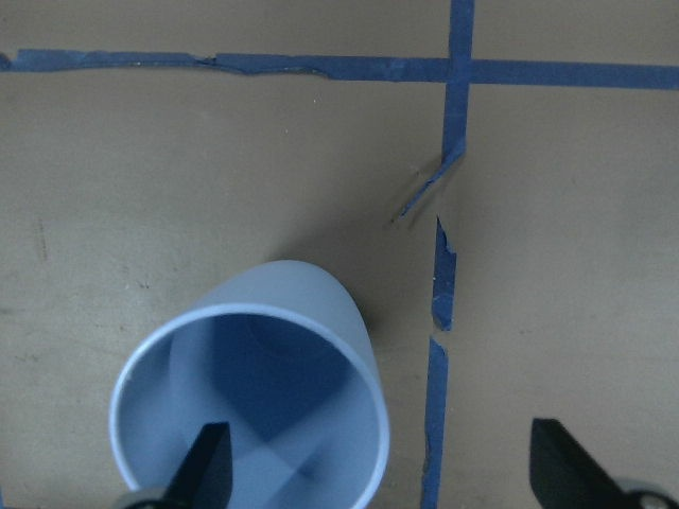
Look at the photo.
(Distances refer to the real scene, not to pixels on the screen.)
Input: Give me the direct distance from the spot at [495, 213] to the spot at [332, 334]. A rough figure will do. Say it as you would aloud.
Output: Five inches
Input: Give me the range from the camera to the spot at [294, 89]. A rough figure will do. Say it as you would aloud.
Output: Eight inches
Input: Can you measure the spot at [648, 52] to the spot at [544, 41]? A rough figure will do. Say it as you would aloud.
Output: Two inches
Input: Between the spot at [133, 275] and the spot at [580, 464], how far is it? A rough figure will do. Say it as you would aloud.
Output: Eight inches
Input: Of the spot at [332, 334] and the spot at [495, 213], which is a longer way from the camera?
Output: The spot at [495, 213]
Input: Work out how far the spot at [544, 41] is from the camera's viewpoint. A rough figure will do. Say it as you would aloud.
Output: Eight inches
